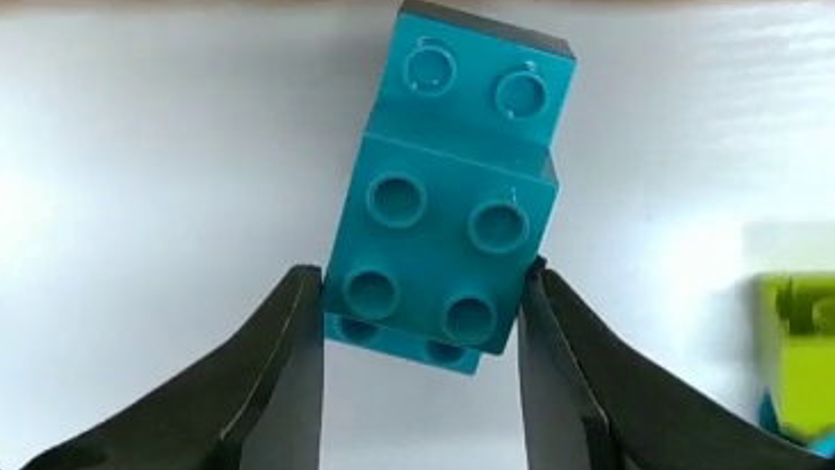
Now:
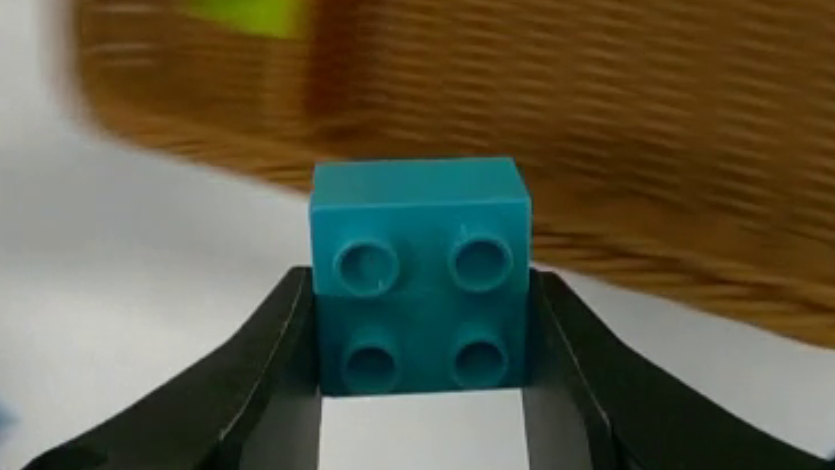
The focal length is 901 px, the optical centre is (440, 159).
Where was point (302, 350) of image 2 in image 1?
on the gripper
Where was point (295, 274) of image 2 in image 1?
on the gripper
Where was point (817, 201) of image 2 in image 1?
out of view
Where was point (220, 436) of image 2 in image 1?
on the gripper
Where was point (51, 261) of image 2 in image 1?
out of view
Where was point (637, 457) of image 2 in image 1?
on the gripper
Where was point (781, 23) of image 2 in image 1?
out of view
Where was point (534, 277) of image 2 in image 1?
on the gripper
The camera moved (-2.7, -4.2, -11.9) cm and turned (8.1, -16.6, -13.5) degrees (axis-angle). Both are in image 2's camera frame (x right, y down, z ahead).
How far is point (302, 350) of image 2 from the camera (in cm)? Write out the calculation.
Match in image 1: it moves with the camera, so can't triangulate
Depth ≈ 11.4 cm
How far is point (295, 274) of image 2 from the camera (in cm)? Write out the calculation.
Match in image 1: it moves with the camera, so can't triangulate
Depth ≈ 13.9 cm
